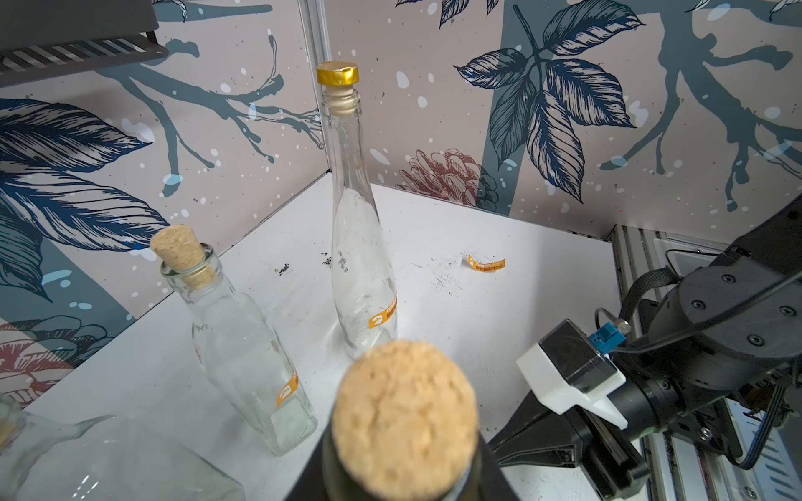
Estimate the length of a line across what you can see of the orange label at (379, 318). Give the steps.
Real span ≈ 3.9 cm
Edges: (369, 328), (396, 304)
Apparent span = √((396 - 369)² + (328 - 304)²) = 36 px
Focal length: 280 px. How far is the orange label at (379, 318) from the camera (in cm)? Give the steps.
Distance = focal length × real span / apparent span = 280 × 3.9 / 36 = 30.3 cm
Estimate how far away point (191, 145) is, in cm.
50.4
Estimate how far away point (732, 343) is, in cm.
16.5
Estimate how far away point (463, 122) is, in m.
0.62
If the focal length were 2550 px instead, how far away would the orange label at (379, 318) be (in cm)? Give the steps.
Distance = focal length × real span / apparent span = 2550 × 3.9 / 36 = 276.2 cm
